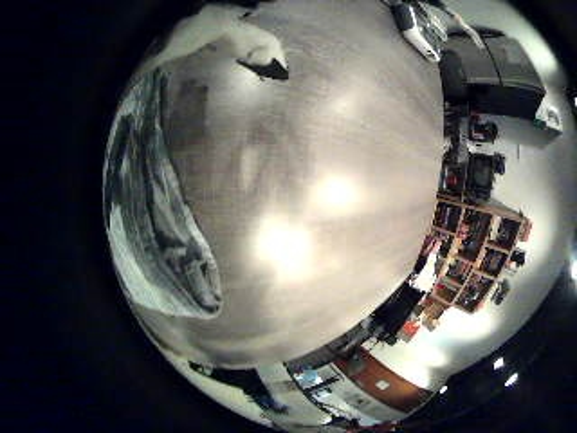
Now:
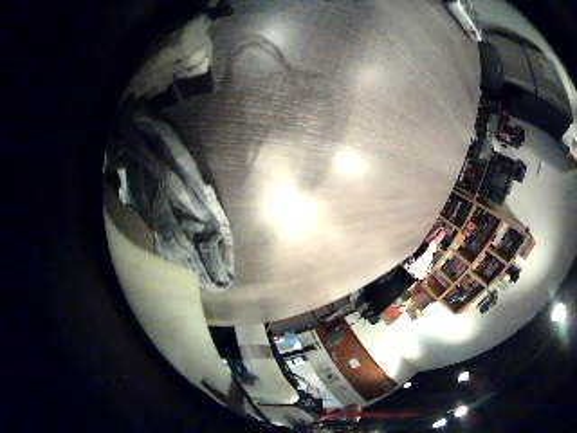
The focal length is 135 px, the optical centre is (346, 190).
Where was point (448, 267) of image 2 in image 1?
[452, 272]
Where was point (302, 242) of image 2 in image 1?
[305, 296]
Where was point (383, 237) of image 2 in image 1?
[372, 274]
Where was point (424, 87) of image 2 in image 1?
[384, 149]
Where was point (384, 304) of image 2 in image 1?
[399, 322]
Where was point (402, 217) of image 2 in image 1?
[387, 254]
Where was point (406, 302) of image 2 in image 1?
[420, 315]
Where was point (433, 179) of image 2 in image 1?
[408, 214]
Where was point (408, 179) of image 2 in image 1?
[383, 226]
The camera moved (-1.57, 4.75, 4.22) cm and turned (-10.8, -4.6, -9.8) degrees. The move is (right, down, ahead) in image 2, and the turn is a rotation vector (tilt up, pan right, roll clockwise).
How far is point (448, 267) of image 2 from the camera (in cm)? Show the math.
In image 1: (452, 272)
Lens distortion: too large to triangulate
Depth by eye ≈ 147.1 cm
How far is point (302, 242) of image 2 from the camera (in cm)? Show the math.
In image 1: (305, 296)
Lens distortion: too large to triangulate
Depth by eye ≈ 13.8 cm
